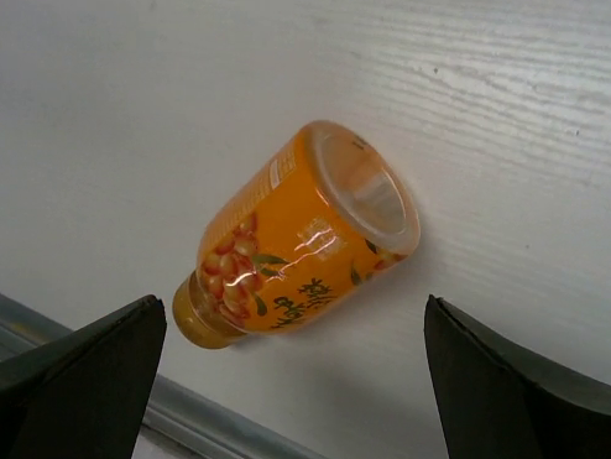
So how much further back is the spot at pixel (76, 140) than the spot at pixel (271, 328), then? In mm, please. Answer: 104 millimeters
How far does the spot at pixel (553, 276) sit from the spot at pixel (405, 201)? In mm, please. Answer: 70 millimeters
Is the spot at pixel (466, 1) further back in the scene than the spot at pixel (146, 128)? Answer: No
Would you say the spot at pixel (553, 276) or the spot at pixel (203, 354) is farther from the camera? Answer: The spot at pixel (203, 354)
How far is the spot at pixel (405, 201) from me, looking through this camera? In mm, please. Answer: 199 millimeters
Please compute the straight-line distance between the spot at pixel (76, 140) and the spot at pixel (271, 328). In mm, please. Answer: 188 millimeters
